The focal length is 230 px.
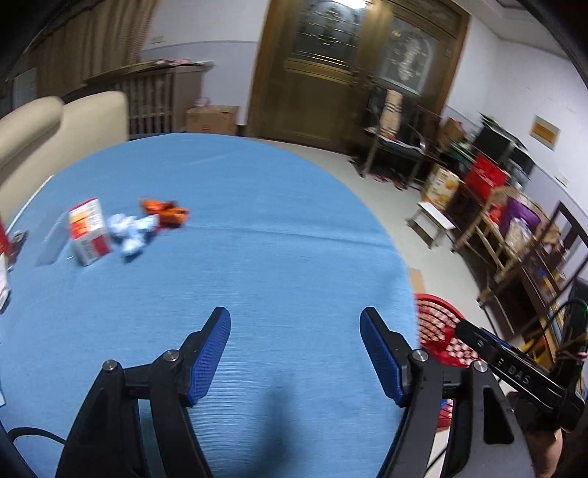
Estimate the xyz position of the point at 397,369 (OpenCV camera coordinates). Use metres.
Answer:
(0.037, 0.041, 0.066)

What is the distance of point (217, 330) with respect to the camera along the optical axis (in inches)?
3.71

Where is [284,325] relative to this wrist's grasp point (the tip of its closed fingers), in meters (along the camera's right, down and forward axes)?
(-0.008, 0.040, 0.091)

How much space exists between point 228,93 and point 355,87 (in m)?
1.394

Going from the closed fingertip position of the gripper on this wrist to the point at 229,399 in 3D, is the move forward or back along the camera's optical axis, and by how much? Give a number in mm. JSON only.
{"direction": "forward", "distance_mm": 27}

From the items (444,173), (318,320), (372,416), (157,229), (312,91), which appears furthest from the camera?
(312,91)

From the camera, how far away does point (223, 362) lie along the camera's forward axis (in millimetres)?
181

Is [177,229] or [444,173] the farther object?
[444,173]

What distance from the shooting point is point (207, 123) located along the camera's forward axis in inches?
69.27

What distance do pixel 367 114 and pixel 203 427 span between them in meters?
2.711

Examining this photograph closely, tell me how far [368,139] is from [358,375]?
276.8 cm

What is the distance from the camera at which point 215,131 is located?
1.828 metres

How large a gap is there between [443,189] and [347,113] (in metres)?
1.337

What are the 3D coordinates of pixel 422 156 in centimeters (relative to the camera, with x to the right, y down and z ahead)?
(128.3, -94.4, 181.9)

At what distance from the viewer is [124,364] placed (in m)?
0.149

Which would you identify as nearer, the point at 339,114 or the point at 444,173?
the point at 444,173

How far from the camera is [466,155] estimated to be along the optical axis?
5.485 feet

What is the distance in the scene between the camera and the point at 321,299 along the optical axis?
0.831 ft

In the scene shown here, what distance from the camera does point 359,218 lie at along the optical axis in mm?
390

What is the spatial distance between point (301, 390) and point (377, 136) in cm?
214.0

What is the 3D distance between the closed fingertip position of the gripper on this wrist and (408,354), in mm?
74

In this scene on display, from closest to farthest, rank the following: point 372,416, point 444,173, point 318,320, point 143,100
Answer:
point 372,416, point 318,320, point 143,100, point 444,173

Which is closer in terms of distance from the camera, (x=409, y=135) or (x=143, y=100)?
(x=143, y=100)

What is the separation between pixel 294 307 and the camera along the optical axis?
0.238 meters

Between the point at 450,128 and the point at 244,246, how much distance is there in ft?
9.474

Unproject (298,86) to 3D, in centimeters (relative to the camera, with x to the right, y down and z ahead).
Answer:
(6.0, -176.9, 194.4)

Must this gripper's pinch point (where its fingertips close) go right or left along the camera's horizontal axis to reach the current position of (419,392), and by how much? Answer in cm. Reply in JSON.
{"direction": "right", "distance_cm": 4.0}
